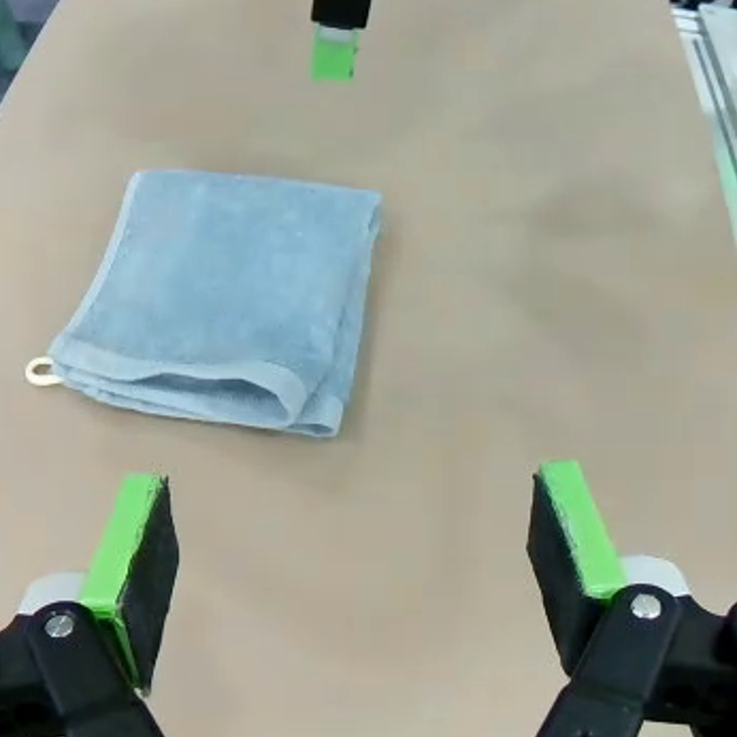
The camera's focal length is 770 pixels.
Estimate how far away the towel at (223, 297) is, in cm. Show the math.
Actual size ≈ 18.1 cm
Endpoints: (96, 279), (362, 317)
Size in pixels = √((362 - 96)² + (317 - 279)²) = 269 px
Depth = focal length · actual size / size in pixels = 770 · 18.1 / 269 = 51.8 cm
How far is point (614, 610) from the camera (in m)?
0.10
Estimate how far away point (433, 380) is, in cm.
46.6
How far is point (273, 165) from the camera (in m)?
0.56
